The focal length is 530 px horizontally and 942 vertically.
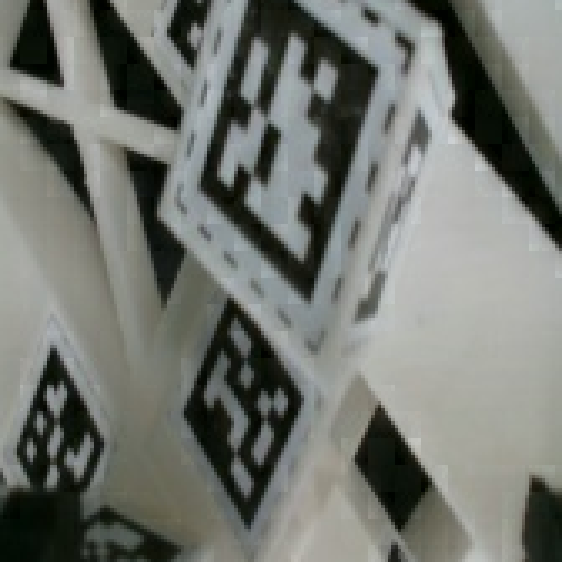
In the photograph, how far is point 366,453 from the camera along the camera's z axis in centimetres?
21.6

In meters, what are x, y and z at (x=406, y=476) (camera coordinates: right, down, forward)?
(0.051, 0.045, 0.219)

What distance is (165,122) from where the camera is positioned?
7.27 inches

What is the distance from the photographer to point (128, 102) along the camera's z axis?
18.2cm

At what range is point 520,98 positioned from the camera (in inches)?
6.74

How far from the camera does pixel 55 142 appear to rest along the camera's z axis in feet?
0.602

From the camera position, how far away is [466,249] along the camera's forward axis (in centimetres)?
11.0

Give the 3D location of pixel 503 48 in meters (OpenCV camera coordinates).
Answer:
(0.067, -0.040, 0.161)

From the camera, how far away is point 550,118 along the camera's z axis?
6.49 inches

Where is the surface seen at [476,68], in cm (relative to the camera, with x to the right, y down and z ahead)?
(7.0, -4.3, 19.0)

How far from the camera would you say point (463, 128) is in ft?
0.638

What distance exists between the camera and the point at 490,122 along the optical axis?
194mm
